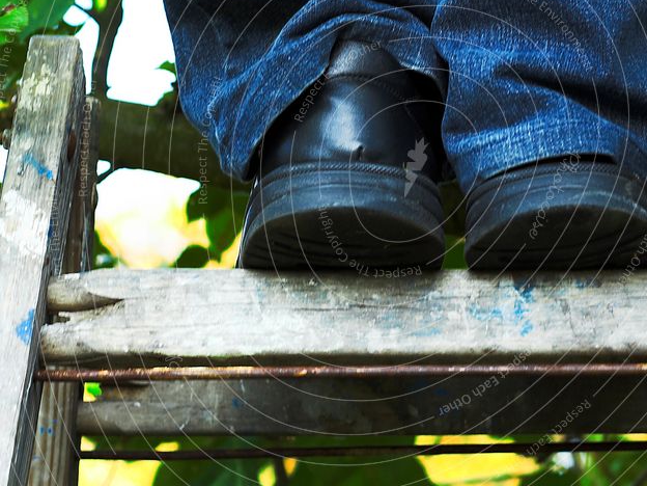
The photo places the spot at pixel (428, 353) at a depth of 0.701 m.
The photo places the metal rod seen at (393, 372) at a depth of 0.687 m.
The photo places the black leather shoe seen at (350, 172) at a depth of 0.691 m.
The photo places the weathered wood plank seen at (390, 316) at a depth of 0.707 m.
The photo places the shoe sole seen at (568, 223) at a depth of 0.687 m.
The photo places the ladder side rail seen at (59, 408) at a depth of 0.807 m.
